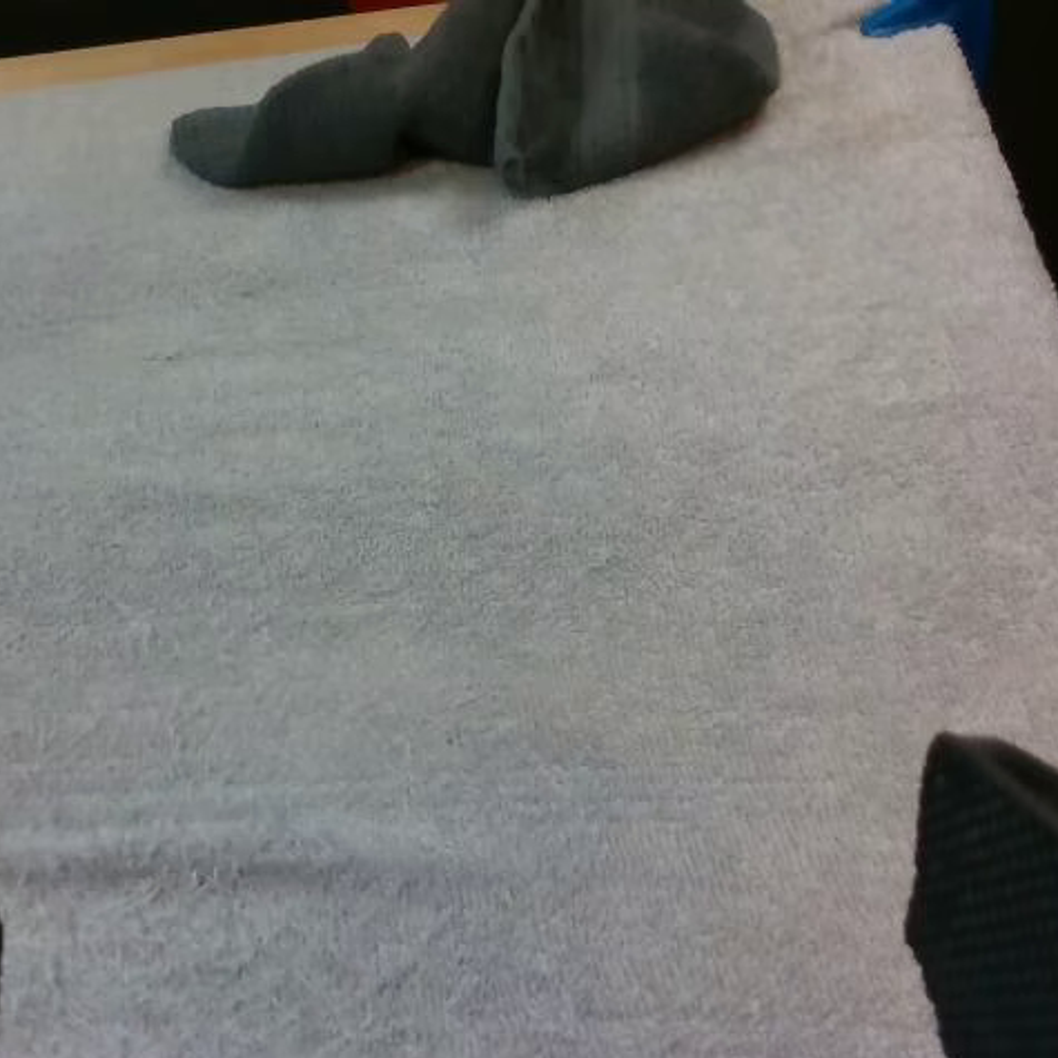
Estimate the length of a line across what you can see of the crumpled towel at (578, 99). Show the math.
Actual span ~ 20.7 cm
Edge pixels: (261, 99), (767, 99)
Span in pixels = 767 - 261 = 506 px
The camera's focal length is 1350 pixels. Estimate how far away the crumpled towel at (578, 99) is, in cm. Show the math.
Distance = focal length * actual span / span in pixels = 1350 * 20.7 / 506 = 55.2 cm
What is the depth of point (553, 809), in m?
0.365
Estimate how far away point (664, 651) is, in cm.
39.2
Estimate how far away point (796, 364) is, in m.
0.459
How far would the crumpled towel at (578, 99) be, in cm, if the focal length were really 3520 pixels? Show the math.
Distance = focal length * actual span / span in pixels = 3520 * 20.7 / 506 = 144.0 cm
